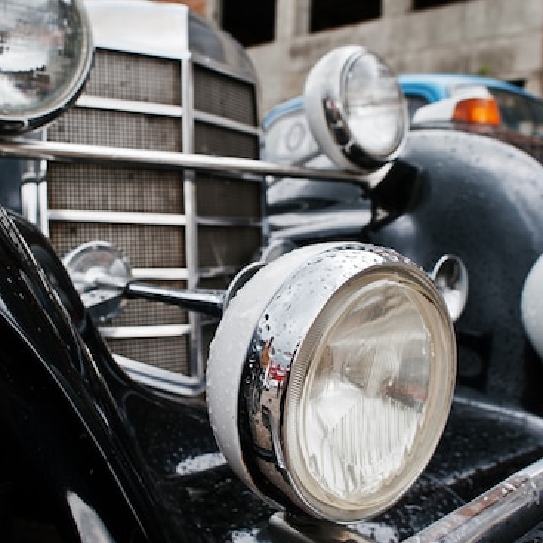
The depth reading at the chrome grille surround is 1.3 meters.
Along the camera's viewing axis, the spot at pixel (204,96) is 1.4 meters out.
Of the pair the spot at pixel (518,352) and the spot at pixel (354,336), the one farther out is the spot at pixel (518,352).
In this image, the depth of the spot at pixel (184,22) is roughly 1.4 meters.
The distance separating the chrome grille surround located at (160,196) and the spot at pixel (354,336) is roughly 0.6 meters.
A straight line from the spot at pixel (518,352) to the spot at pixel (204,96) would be 0.6 meters long.
